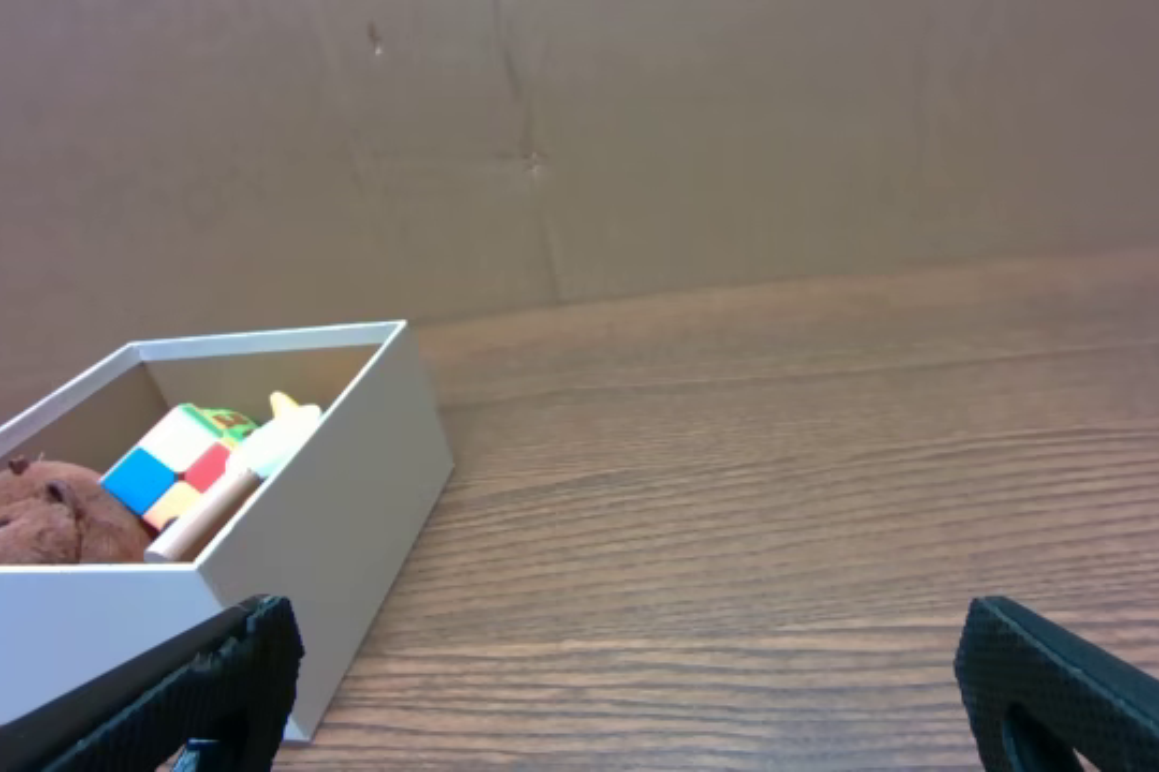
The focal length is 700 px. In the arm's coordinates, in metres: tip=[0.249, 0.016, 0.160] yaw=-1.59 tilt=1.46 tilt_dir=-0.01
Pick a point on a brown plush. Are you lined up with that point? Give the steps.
Brown plush: at (35, 513)
Spot straight below the gripper: below the image
Offset right in the image ≈ -0.263 m
Offset up in the image ≈ 0.157 m
Image right, in the arm's axes = (cos(yaw), sin(yaw)) = (cos(-1.59), sin(-1.59)) = (-0.019, -1.000)
Image up, in the arm's axes = (-sin(yaw), cos(yaw)) = (1.000, -0.019)
Move = offset right × image right + offset up × image up = -0.263 × (-0.019, -1.000) + 0.157 × (1.000, -0.019) = (0.162, 0.260) m
New position = tip + move = (0.249, 0.016) + (0.162, 0.260) = (0.411, 0.276) m
Length of the move = √(0.162² + 0.260²) = 0.306 m
Lined up (within 0.02 m)? 0.306 ≥ 0.02, so no
